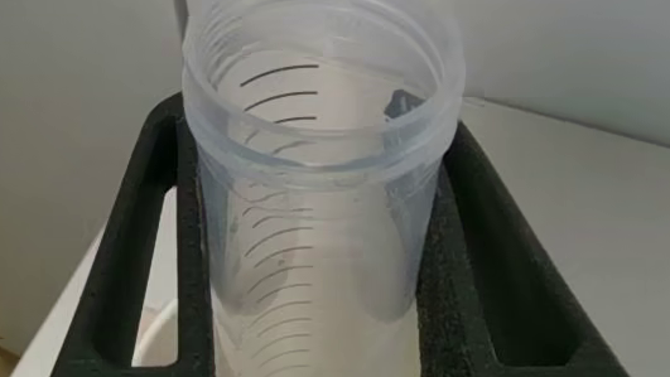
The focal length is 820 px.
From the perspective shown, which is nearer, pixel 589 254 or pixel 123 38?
pixel 589 254

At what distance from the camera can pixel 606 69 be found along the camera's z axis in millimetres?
305

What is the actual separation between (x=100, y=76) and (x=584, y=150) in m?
0.266

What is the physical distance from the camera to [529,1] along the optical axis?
0.963 ft

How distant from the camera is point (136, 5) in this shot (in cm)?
38.4

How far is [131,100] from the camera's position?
45.3cm

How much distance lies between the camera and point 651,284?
0.286m

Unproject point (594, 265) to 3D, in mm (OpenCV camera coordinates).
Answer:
(88, 26, 294)

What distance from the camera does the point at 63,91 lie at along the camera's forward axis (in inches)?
18.90

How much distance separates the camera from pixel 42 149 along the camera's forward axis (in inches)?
21.92

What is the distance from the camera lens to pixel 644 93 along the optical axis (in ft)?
1.008

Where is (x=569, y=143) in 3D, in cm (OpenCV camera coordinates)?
(8.8, -1.8, 32.3)

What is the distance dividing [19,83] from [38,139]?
5.8 cm

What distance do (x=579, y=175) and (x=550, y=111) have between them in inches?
1.23

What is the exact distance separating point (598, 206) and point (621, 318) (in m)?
0.045
